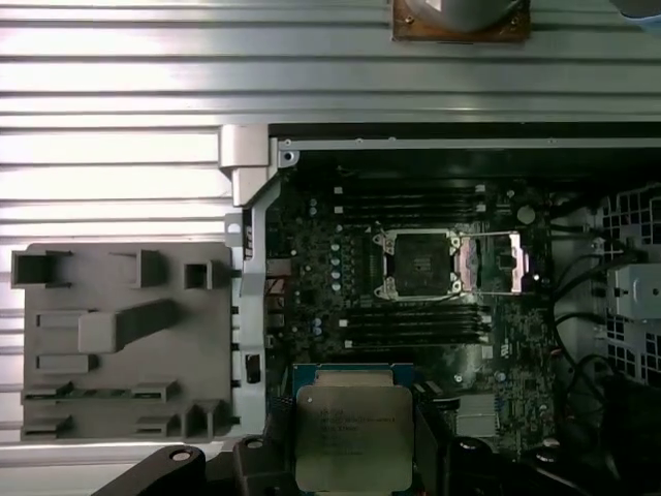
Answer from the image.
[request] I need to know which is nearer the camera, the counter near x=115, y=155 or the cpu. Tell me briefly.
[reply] Closer: the cpu
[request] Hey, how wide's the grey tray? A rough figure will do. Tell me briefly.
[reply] About 22 cm.
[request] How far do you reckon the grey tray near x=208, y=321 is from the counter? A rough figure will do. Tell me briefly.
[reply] Straight line: 21 cm.
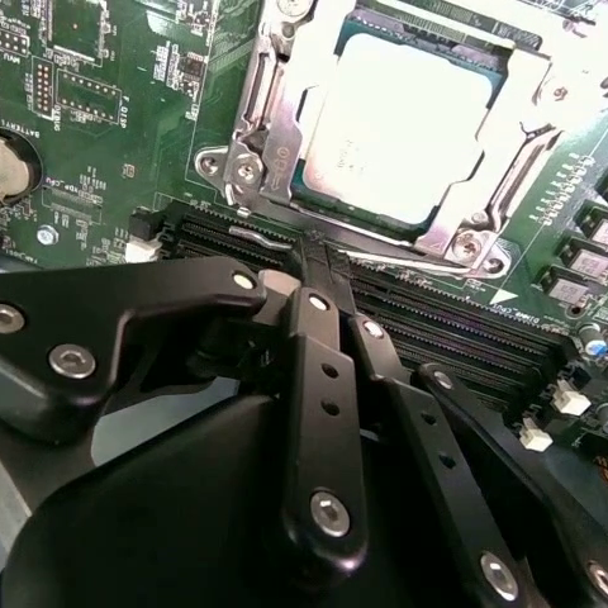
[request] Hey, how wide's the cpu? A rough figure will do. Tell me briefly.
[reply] About 4 cm.
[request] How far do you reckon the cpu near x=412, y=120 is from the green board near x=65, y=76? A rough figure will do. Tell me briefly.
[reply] Straight line: 10 cm.
